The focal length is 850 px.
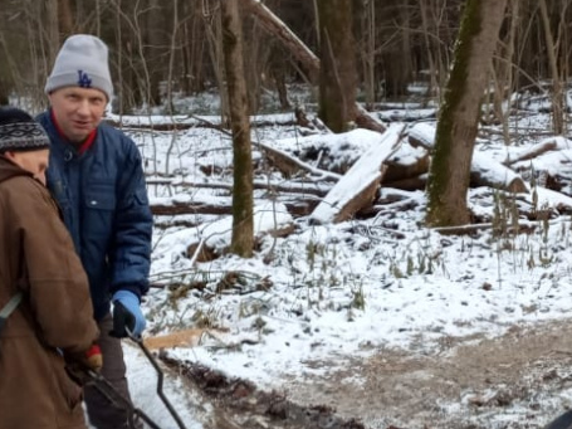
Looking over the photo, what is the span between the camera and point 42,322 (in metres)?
2.58

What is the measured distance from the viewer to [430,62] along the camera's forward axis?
820 inches

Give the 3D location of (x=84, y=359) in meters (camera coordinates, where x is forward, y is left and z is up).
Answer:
(2.75, 0.62, -0.45)

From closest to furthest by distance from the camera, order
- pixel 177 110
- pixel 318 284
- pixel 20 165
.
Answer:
pixel 20 165 → pixel 318 284 → pixel 177 110

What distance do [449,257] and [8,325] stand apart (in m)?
6.08

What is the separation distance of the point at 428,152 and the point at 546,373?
526 centimetres

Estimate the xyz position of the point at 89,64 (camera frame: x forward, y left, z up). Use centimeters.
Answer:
(327, 72, 56)

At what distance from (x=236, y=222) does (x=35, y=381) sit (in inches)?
225

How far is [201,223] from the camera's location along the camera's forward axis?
10062 millimetres

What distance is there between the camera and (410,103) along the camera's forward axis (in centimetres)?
2297

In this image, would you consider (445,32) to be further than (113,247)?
Yes

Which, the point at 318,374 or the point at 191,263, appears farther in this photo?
the point at 191,263

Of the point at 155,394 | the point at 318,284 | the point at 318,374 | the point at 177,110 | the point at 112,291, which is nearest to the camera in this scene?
the point at 112,291

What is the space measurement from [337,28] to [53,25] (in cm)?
699

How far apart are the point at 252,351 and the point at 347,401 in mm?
1154

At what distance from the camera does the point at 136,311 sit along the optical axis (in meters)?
3.26

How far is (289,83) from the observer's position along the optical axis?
103 ft

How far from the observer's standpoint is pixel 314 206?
404 inches

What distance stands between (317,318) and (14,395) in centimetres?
438

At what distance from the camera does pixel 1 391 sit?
2.56m

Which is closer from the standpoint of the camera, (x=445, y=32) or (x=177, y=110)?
(x=445, y=32)

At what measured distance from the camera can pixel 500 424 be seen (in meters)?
4.60

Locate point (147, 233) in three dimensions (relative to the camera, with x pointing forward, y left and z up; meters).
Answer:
(3.52, 0.55, -0.08)
